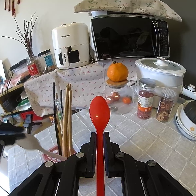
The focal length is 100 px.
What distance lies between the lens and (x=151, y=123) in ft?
1.099

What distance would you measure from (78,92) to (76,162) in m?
0.614

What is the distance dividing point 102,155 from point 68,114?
132 mm

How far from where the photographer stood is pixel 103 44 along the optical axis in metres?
0.484

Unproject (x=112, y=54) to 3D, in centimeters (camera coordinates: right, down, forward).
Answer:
(7.7, -23.7, 51.9)

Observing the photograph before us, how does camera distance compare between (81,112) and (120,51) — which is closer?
(81,112)

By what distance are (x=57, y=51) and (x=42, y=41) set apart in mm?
364

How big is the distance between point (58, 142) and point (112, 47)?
503 mm

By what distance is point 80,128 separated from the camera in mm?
379

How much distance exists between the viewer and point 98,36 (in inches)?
18.04

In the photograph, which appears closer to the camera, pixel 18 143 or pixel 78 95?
pixel 18 143

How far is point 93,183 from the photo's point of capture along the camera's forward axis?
19.8cm

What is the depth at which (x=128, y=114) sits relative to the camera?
0.399m

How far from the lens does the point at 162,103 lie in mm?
308

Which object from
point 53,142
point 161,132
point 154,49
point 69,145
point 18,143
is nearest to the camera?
point 18,143

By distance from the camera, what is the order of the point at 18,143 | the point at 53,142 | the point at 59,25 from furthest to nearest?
the point at 59,25 → the point at 53,142 → the point at 18,143

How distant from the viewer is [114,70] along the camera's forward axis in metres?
0.350

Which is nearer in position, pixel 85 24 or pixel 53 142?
pixel 53 142

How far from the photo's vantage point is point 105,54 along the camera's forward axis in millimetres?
515

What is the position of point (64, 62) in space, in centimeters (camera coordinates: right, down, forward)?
(-18.7, -20.3, 52.5)

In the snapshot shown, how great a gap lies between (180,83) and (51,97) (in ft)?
2.445

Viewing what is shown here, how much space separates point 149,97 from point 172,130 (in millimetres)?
154

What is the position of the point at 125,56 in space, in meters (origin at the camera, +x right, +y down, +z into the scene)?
(0.150, -0.234, 0.531)
